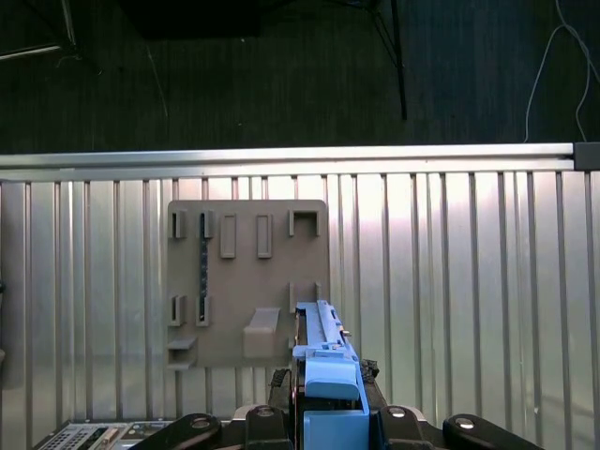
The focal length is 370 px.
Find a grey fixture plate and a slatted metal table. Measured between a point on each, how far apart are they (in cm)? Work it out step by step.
Grey fixture plate: pixel (246, 272), depth ≈ 48.0 cm
Slatted metal table: pixel (451, 262), depth ≈ 49.4 cm
Difference across the image ≈ 27.2 cm
Depth difference = 49.4 - 48.0 = 1.4 cm
Distance = √(difference across the image² + depth difference²) = √(27.2² + 1.4²) = 27.2 cm
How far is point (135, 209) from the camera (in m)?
0.490
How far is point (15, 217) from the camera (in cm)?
48.8
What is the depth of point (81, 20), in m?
1.324
